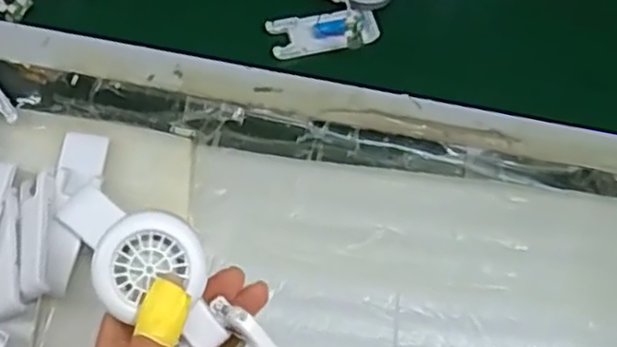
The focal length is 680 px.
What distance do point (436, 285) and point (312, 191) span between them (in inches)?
5.16

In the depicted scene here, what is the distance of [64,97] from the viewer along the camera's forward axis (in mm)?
608

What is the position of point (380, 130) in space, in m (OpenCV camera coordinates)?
(0.063, -0.039, 0.632)

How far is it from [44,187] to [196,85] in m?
0.172

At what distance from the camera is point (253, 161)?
0.605 meters

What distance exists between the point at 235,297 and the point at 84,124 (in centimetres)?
28.9

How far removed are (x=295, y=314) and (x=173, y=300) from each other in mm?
255

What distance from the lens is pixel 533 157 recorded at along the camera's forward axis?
63.4cm

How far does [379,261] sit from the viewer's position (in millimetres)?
587

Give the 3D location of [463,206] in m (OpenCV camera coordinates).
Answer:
(0.133, 0.029, 0.610)

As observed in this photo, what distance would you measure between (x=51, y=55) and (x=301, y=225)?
28.8cm

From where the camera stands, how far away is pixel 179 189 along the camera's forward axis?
1.906ft

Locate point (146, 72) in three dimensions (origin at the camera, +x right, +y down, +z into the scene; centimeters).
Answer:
(-15.5, -9.5, 63.1)

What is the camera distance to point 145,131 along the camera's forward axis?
59.0cm

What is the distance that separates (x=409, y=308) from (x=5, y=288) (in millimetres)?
325

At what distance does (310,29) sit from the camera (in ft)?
2.169

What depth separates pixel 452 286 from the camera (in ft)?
1.908

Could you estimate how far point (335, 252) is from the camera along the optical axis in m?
0.587
